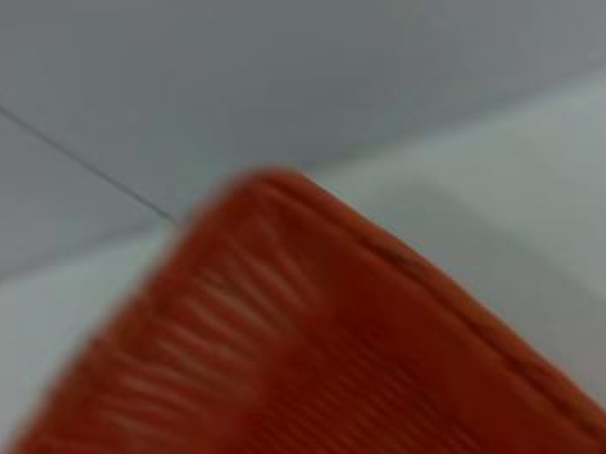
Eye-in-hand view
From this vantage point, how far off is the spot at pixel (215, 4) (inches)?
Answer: About 18.9 in
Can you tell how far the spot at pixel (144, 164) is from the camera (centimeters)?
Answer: About 61.2 cm
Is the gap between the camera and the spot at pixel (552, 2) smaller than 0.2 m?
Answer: No
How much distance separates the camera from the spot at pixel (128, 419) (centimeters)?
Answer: About 54.8 cm
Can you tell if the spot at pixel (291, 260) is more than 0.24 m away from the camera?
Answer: Yes
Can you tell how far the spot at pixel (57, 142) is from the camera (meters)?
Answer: About 0.586 m
